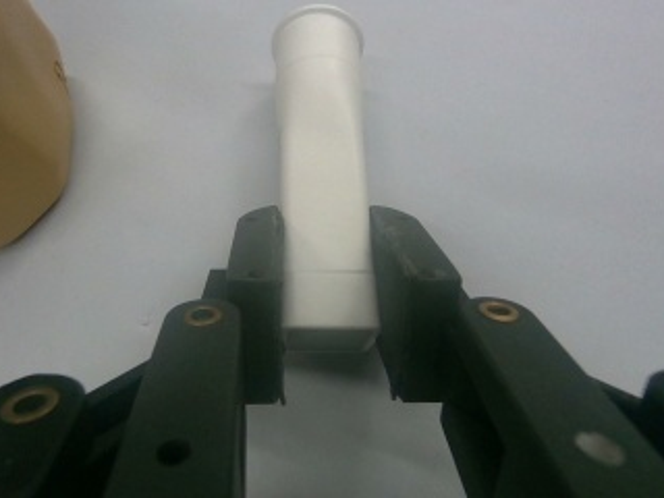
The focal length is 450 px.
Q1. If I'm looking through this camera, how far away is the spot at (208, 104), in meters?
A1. 0.136 m.

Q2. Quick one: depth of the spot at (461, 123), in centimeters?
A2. 13.9 cm.

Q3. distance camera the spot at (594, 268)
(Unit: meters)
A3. 0.118 m.

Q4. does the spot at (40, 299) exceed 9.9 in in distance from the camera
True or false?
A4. False.

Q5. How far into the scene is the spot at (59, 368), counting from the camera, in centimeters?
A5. 9.6 cm.

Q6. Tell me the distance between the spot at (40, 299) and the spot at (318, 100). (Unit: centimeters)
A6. 8.1 cm.

